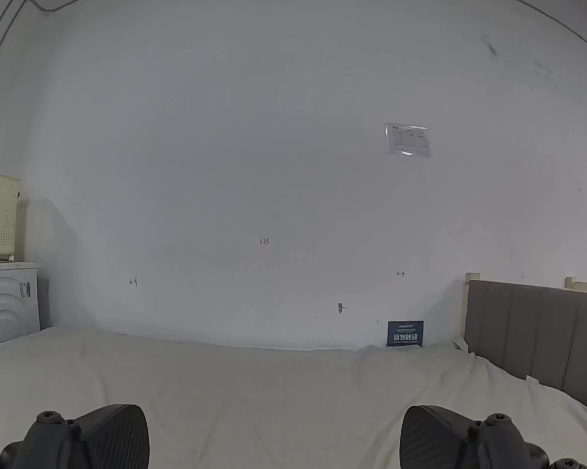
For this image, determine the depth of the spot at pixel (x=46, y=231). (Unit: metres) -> 1.28
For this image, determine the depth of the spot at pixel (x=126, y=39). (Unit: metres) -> 1.40
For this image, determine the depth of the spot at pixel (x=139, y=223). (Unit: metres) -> 1.27
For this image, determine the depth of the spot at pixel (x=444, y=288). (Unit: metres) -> 1.22
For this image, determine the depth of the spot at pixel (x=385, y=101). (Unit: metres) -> 1.33
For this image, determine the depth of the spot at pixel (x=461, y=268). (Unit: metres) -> 1.24
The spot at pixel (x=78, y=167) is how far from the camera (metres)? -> 1.31
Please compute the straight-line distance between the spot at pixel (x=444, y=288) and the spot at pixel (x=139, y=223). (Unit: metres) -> 1.48
